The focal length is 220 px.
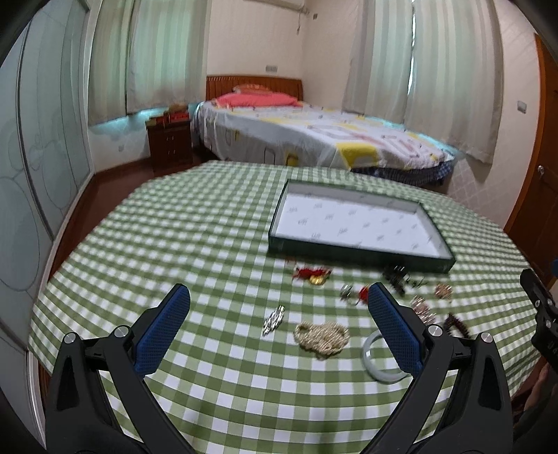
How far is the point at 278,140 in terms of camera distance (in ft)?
3.007

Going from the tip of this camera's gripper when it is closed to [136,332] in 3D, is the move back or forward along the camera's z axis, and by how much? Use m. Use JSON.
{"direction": "back", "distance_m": 0.066}

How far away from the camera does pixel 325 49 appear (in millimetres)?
2030

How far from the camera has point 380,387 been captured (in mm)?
160

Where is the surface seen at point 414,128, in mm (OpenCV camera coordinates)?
(1219, -869, 1514)

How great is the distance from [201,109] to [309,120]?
1.377 metres

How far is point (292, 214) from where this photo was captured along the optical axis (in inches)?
16.69

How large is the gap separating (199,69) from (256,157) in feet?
5.464

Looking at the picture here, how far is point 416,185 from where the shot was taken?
1.156 metres

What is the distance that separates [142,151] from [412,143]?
2.629 metres

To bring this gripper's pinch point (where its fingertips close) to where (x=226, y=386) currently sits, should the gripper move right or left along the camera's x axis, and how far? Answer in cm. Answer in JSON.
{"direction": "left", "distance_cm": 5.2}

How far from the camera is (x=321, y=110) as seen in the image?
2.052 metres

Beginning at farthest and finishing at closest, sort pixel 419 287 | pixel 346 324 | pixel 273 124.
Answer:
1. pixel 273 124
2. pixel 419 287
3. pixel 346 324

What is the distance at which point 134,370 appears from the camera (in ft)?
0.149

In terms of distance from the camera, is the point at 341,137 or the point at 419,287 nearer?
the point at 419,287

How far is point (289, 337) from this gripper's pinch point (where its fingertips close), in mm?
126

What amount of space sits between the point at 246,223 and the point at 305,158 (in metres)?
0.513

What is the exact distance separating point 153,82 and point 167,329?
252.4 cm

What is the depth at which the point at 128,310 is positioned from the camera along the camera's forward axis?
215mm

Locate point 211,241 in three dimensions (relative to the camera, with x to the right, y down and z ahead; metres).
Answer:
(-0.112, 0.027, 0.343)

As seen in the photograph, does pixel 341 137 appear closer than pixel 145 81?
Yes

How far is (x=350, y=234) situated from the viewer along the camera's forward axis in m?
0.379

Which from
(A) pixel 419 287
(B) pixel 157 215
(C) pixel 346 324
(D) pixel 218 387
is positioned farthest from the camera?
(B) pixel 157 215

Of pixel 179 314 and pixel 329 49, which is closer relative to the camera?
pixel 179 314

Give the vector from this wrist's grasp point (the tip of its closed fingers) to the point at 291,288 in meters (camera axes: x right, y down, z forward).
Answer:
(0.016, 0.048, 0.146)

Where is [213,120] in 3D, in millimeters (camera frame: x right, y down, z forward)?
(-562, -894, 1620)

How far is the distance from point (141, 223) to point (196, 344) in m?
0.289
